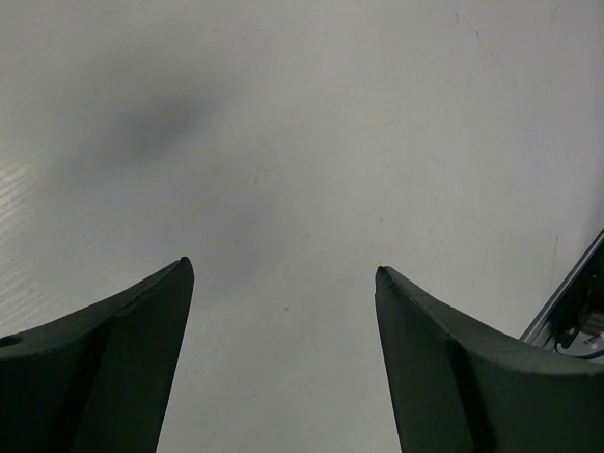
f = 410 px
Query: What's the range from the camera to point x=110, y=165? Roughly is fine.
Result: approximately 259 millimetres
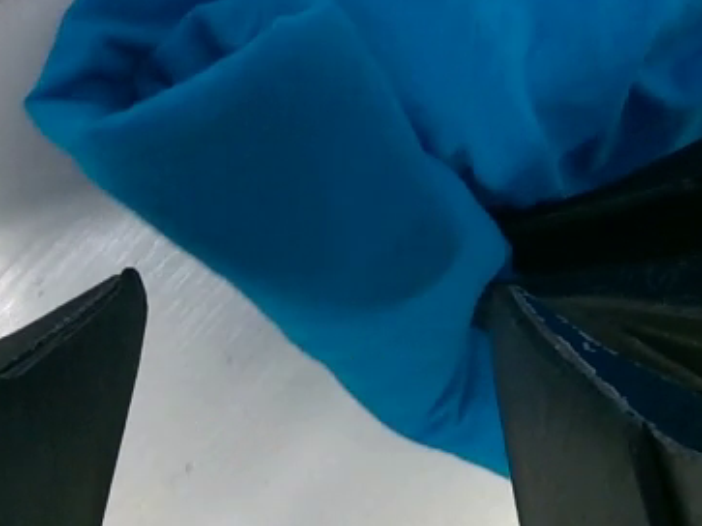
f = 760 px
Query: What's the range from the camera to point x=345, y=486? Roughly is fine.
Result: approximately 251 millimetres
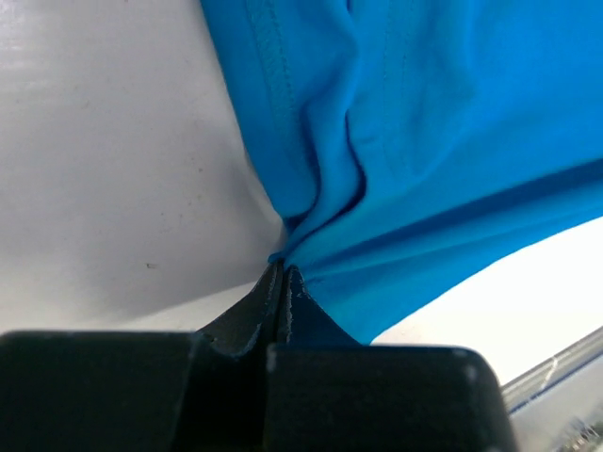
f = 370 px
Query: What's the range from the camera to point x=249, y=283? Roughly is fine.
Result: approximately 151 millimetres
